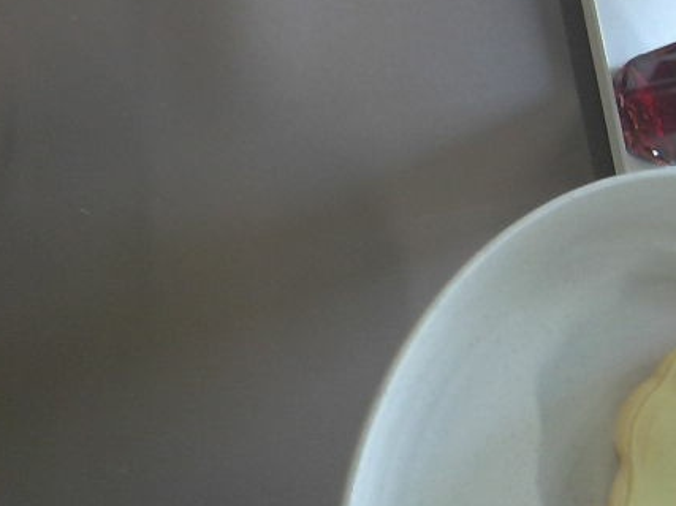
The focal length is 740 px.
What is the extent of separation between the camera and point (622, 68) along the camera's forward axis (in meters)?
0.387

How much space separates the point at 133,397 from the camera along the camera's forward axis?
0.284m

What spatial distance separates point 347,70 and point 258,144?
0.189 feet

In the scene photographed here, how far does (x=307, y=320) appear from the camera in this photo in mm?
315

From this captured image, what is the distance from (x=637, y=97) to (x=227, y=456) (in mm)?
259

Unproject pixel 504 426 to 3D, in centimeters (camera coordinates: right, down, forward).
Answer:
(4.1, 4.3, 19.0)

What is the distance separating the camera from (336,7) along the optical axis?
13.46 inches

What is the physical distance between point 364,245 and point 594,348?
0.146 meters

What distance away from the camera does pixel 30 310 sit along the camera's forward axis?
27.5 cm

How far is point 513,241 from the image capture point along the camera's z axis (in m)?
0.180

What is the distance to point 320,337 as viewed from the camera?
1.036 feet

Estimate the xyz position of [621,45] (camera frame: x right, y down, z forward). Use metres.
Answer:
(0.151, -0.111, 0.401)

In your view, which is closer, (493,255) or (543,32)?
(493,255)

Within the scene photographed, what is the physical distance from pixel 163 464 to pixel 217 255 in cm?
8.5

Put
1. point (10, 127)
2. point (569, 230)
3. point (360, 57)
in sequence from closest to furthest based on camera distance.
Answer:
point (569, 230) < point (10, 127) < point (360, 57)

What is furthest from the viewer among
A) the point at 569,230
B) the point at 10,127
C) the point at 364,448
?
the point at 10,127

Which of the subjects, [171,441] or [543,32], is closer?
[171,441]

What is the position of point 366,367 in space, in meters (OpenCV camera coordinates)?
(0.012, 0.049, 0.321)

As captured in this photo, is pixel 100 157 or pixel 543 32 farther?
pixel 543 32

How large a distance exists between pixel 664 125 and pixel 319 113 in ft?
0.549

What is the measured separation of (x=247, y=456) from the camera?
0.973 feet

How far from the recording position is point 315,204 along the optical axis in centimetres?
32.4

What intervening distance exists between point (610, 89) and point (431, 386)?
262mm
